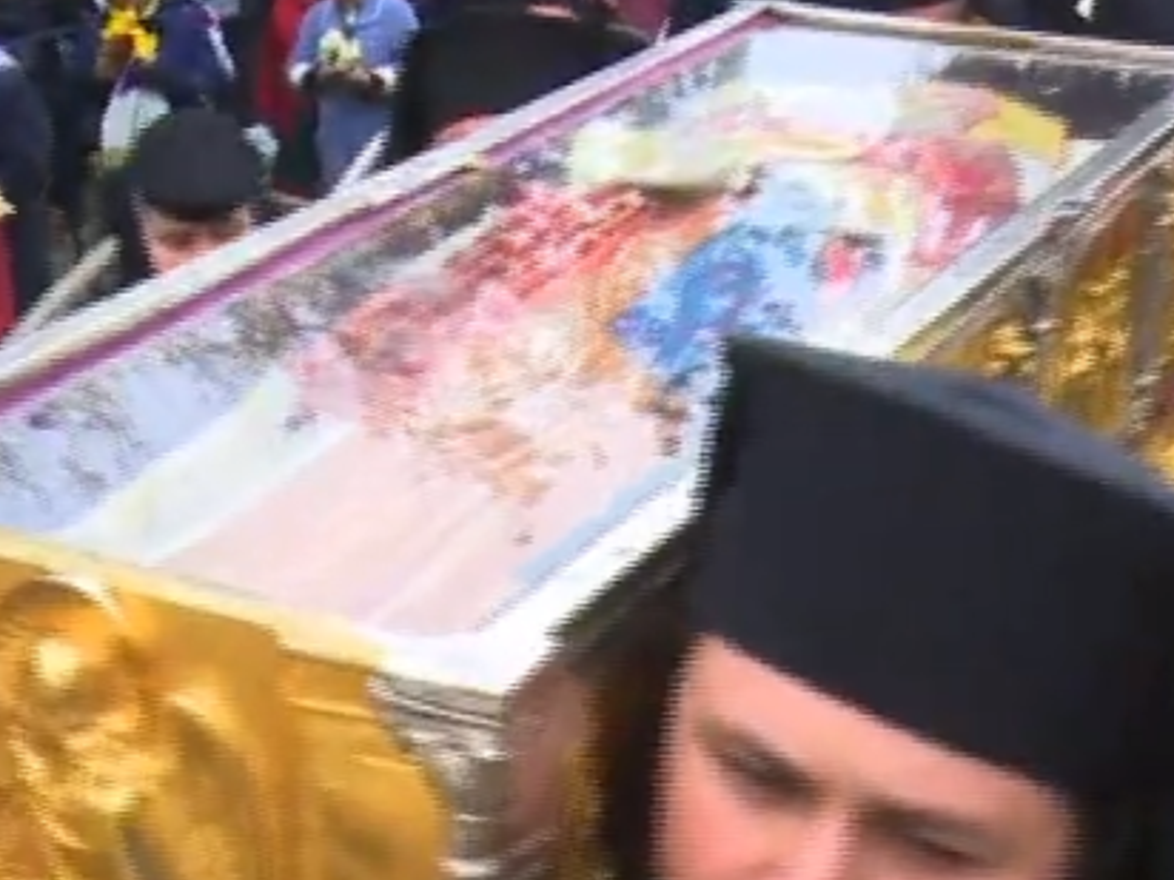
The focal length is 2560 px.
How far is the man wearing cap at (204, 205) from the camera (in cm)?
483.6
